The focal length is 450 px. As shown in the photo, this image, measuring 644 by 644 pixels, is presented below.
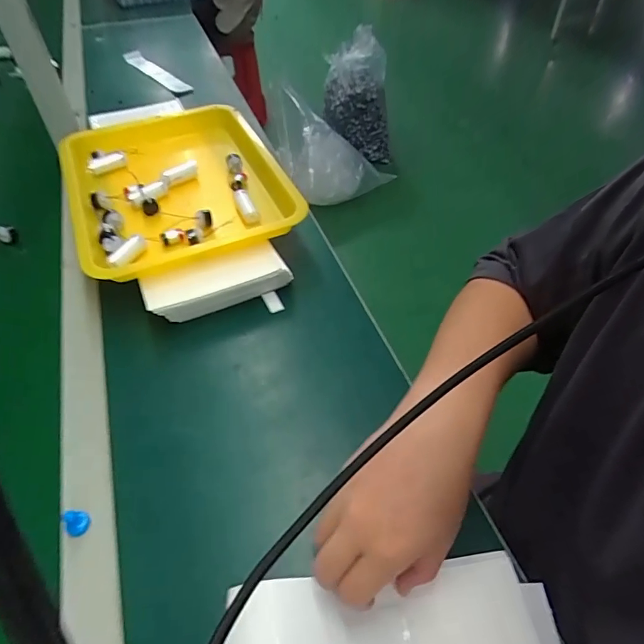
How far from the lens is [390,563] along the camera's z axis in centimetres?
28.8

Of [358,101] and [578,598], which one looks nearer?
[578,598]

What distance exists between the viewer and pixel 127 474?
40.9cm

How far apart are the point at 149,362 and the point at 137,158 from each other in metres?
0.357

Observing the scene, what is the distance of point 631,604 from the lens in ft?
0.843

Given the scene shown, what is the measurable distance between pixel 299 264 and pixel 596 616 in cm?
43.4

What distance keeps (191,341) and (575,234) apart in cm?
38.3

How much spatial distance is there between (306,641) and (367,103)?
2118 millimetres

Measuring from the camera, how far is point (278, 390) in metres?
0.469

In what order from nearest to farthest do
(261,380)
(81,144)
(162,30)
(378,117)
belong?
(261,380) → (81,144) → (162,30) → (378,117)

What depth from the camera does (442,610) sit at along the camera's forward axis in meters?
0.334

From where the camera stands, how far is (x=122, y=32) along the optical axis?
4.106 feet

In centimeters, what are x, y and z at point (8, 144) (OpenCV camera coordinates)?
(-54.4, -30.8, 77.7)

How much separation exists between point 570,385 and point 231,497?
29.3 centimetres

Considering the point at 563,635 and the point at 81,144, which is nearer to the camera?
the point at 563,635

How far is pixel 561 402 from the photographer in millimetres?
340

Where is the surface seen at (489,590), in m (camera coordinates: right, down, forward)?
(0.127, 0.204, 0.340)

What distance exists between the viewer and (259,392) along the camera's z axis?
1.520 ft

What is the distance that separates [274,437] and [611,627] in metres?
0.281

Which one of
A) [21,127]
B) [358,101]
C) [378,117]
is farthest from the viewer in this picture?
[378,117]

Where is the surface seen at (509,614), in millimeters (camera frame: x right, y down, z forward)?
(137, 214, 329)

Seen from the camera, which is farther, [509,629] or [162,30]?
[162,30]

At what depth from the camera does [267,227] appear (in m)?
0.515
